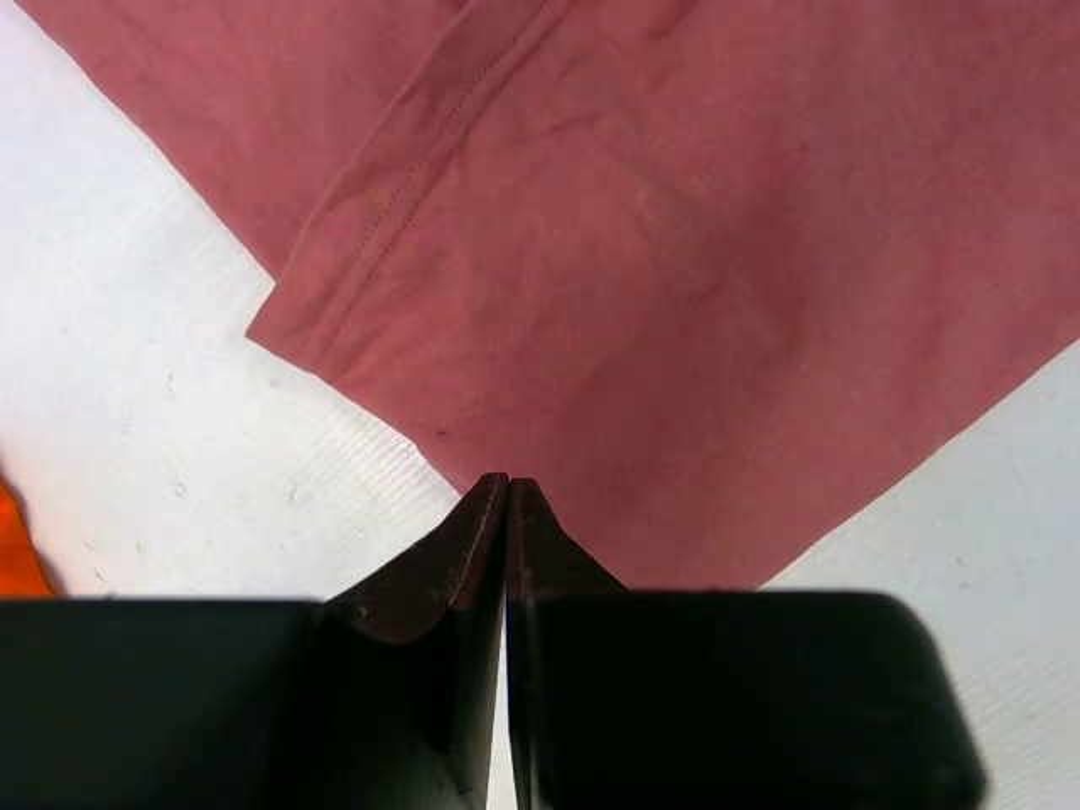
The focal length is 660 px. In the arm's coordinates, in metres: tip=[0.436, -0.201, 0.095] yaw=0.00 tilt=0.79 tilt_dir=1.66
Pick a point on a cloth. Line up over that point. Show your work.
Cloth: pixel (687, 262)
Going straight down, the gripper lands at: (533, 449)
Gap right in the image ≈ 0.046 m
Gap up in the image ≈ 0.058 m
Image right, in the arm's axes = (cos(yaw), sin(yaw)) = (cos(0.00), sin(0.00)) = (1.000, 0.000)
Image up, in the arm's axes = (-sin(yaw), cos(yaw)) = (0.000, 1.000)
Move = gap right * image right + gap up * image up = 0.046 * (1.000, 0.000) + 0.058 * (0.000, 1.000) = (0.046, 0.058) m
New position = tip + move = (0.436, -0.201) + (0.046, 0.058) = (0.482, -0.143) m
Length of the move = sqrt(0.046^2 + 0.058^2) = 0.074 m
Lined up before the move (within 0.02 m)? 0.074 >= 0.02, so no
